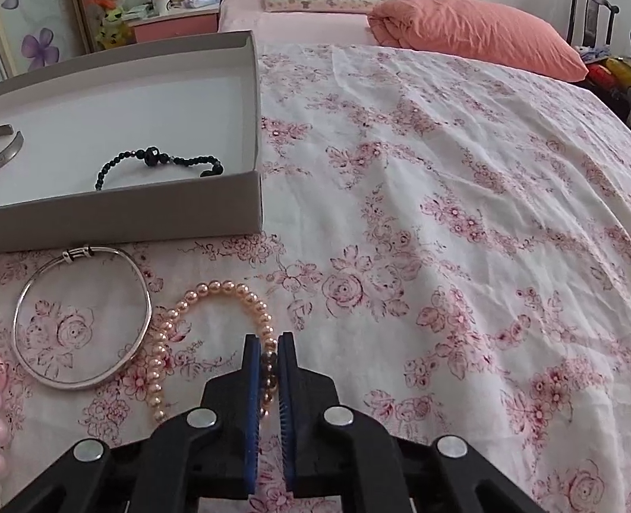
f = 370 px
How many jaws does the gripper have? The gripper has two jaws.
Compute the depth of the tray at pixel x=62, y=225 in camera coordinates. around 5.3 inches
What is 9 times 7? 9 times 7 is 63.
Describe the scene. A two-jawed gripper is closing on a beaded bracelet that lies on a bed with patterned bedding. Nearby are a silver-coloured bangle and an open box with more jewellery inside. Pillows and some colourful items are visible in the background.
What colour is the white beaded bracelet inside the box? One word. Black
